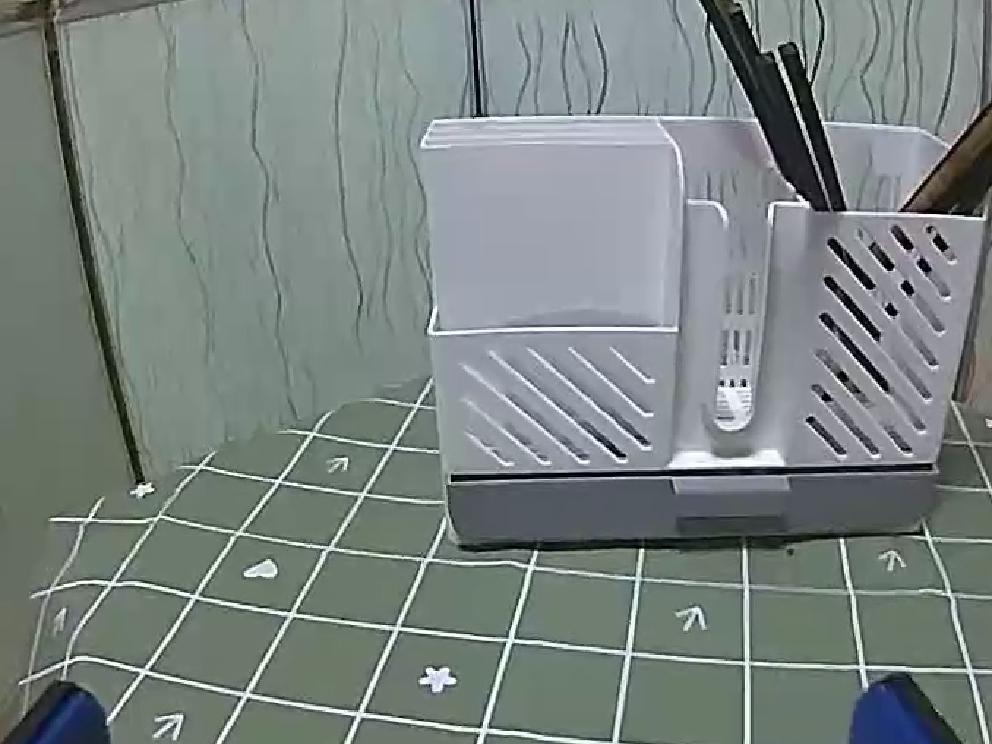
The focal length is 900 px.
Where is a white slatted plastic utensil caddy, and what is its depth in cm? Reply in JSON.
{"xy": [664, 350], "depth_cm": 36.9}
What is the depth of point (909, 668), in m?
0.331
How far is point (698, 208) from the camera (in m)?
0.344
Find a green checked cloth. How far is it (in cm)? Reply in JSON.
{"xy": [381, 740], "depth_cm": 32.4}
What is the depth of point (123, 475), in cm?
104.4
